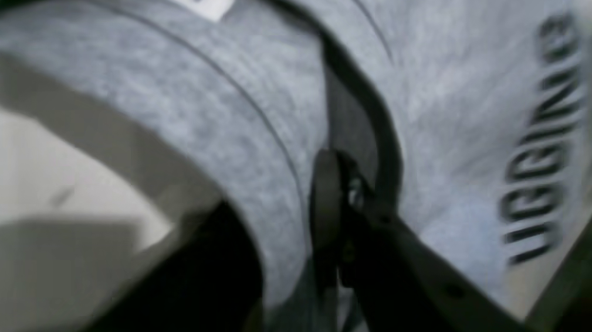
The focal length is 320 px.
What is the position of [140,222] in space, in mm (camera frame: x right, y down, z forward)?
(-47, 17, 97)

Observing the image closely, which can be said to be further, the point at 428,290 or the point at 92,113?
the point at 92,113

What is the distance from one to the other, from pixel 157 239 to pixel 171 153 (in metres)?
0.03

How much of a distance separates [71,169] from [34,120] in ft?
0.05

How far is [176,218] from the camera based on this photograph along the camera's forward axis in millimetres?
101

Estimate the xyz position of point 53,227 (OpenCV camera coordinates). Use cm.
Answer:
(-6.5, 1.7, 8.7)

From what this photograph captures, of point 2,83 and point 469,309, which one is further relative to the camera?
point 2,83

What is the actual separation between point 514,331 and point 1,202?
116 millimetres

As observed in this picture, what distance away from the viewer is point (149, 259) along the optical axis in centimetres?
9.9

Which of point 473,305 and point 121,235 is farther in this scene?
point 121,235

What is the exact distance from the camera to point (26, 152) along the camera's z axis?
0.08 meters

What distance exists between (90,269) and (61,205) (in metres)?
0.02

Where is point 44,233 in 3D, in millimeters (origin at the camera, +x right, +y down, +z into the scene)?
(-67, 18, 86)

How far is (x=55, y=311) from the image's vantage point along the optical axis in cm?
8.8

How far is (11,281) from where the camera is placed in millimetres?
83

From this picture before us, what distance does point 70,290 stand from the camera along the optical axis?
0.293 feet

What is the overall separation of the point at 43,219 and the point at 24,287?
0.02 m

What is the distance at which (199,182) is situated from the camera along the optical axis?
104 millimetres

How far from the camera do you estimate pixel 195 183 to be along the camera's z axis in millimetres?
103

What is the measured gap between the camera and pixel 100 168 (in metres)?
0.09

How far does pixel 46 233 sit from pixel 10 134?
0.088 feet
